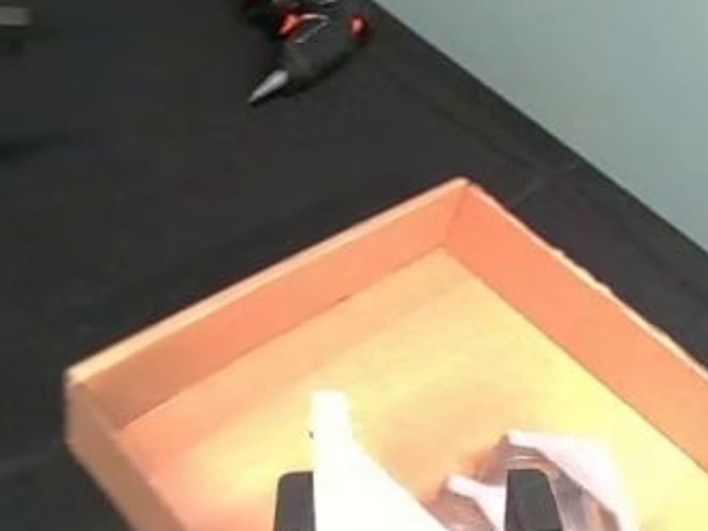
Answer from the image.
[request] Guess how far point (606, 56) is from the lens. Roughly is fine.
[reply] ~772 mm
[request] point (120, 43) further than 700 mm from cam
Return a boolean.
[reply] False
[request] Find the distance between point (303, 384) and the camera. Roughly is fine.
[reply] ~331 mm
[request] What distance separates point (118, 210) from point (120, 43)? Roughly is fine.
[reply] ~139 mm
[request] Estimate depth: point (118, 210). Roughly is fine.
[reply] ~377 mm
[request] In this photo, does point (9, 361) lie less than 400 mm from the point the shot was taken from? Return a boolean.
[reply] True
